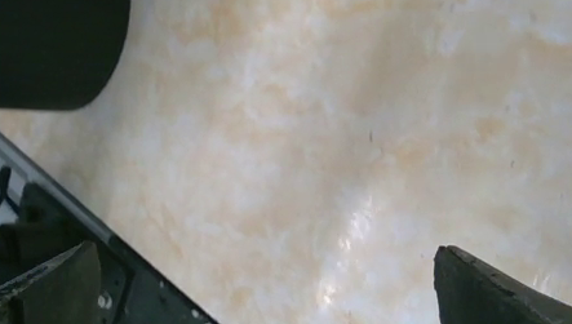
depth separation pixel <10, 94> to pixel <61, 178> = 93 mm
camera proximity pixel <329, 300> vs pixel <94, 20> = pixel <329, 300>
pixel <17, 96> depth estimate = 484 mm
